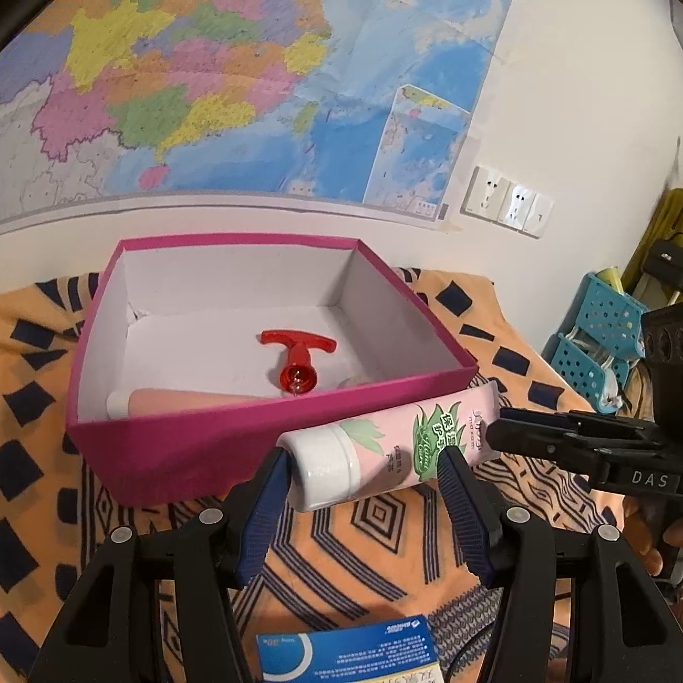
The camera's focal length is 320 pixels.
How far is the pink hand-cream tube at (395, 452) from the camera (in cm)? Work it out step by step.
Actual span ≈ 3.5 cm
Edges: (384, 409), (404, 487)
Span in the image = √((404 − 384)² + (487 − 409)²) = 81 px
Distance from the camera = focal length × actual span / span in the image = 320 × 3.5 / 81 = 13.8 cm
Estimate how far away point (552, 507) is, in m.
0.27
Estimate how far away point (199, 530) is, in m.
0.07
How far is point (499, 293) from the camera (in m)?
0.64
